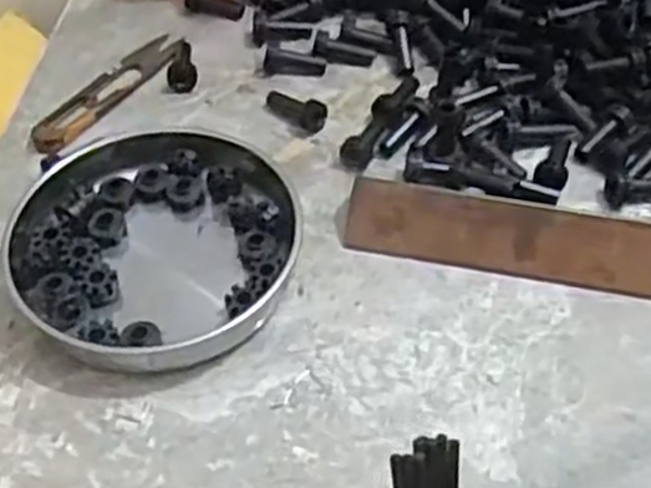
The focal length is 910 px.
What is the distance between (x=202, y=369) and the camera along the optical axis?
42.9cm

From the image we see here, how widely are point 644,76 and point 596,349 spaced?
193 mm

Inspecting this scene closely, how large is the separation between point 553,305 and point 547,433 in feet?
0.23

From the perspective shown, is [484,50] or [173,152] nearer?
[173,152]

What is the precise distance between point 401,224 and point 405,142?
6.9cm

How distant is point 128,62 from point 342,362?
25.7cm

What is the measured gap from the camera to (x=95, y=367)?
42.9cm

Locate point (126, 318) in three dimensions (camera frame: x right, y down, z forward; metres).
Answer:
(-0.096, 0.035, 0.446)

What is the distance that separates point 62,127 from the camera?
534 mm

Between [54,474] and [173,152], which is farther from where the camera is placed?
[173,152]

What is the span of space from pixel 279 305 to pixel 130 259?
0.08 meters

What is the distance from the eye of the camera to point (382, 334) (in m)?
0.44

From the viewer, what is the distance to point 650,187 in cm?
48.7

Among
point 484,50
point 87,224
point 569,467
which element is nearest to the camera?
point 569,467

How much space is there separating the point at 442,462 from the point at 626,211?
0.985 feet

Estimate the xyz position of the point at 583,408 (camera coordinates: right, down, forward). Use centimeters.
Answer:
(11.5, 7.3, 41.0)

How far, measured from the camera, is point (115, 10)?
616mm

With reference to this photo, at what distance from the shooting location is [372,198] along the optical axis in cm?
47.0

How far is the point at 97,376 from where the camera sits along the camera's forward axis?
1.400 feet

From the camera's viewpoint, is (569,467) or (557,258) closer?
(569,467)

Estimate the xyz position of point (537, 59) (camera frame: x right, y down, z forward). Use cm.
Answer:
(12.5, -11.0, 53.4)

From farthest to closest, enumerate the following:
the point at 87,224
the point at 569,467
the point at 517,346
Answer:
the point at 87,224 > the point at 517,346 > the point at 569,467

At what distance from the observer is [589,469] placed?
1.283 feet
